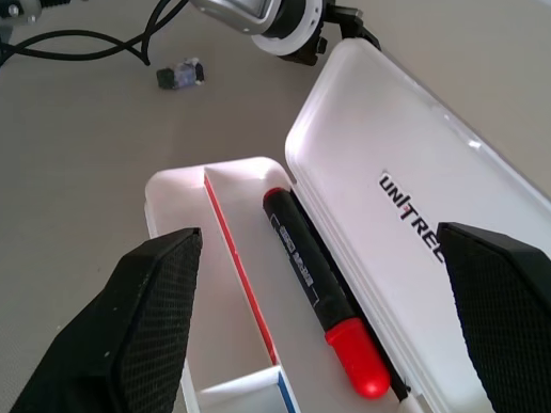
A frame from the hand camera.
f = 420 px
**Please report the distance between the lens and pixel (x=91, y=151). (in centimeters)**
Pixel (x=91, y=151) sits about 29.6 centimeters away.

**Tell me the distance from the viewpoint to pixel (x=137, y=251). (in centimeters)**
Roughly 8.3 centimeters.

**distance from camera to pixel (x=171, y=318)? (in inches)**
Somewhere near 3.1 inches.

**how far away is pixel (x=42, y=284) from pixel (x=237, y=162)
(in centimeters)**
They're about 13.0 centimeters apart.

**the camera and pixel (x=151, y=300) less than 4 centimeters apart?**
no

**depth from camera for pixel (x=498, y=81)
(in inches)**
Roughly 17.3 inches from the viewpoint.

